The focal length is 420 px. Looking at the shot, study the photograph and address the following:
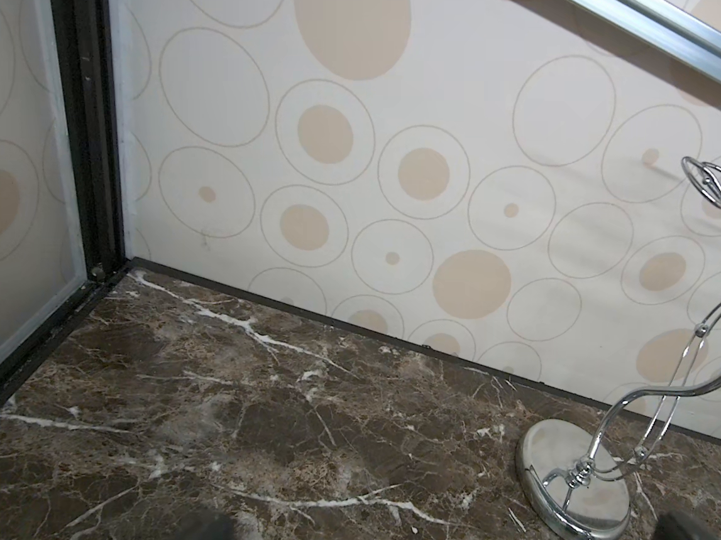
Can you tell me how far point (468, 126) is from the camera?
1.445ft

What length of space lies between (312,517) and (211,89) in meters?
0.396

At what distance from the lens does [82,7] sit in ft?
1.369

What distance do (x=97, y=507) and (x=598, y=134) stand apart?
0.545m

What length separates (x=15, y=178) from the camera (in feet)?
1.443

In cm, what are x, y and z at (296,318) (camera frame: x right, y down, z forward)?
(-7.4, 5.9, 55.0)

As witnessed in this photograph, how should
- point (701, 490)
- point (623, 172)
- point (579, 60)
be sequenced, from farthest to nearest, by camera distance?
1. point (701, 490)
2. point (623, 172)
3. point (579, 60)

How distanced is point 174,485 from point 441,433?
263mm

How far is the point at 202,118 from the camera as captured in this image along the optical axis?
0.484 meters

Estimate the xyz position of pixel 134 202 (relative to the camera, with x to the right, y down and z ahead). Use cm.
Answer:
(-25.1, -7.0, 54.9)

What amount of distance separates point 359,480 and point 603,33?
1.516 feet

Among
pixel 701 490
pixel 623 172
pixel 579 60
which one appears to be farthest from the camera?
pixel 701 490

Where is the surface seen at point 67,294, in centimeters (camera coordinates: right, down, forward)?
(-32.1, 2.8, 54.7)

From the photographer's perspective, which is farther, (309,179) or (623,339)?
(623,339)

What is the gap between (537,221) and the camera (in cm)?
48.3

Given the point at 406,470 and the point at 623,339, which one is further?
the point at 623,339

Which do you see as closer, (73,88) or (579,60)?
(579,60)

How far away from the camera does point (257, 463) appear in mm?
403

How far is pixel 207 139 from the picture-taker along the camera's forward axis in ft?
1.624

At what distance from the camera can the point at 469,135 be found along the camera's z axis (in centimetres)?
44.5

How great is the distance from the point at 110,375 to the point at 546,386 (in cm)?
54.0

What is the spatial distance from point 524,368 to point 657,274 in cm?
22.6

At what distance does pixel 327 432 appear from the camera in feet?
1.450
